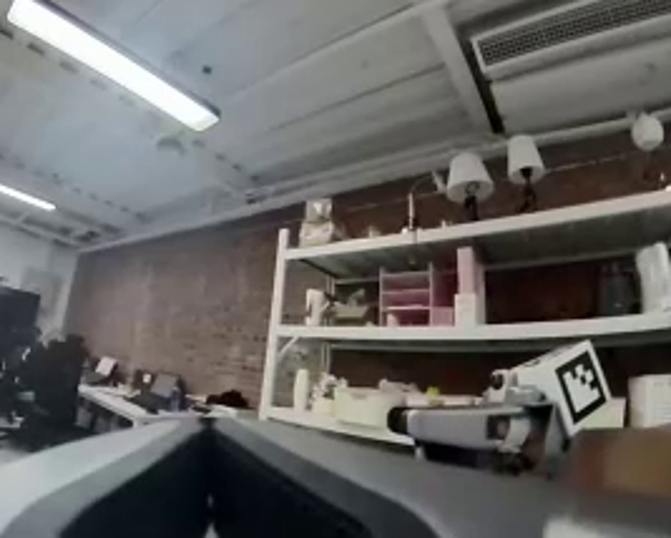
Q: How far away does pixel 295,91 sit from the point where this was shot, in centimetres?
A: 230.4 cm.
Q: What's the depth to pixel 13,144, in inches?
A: 103.4 in.
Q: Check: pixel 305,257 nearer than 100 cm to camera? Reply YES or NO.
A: NO.
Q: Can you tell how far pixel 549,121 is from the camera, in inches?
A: 83.6 in.
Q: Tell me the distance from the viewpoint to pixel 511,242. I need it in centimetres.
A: 178.7 cm.
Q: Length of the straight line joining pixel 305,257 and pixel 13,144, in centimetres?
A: 309.2 cm.
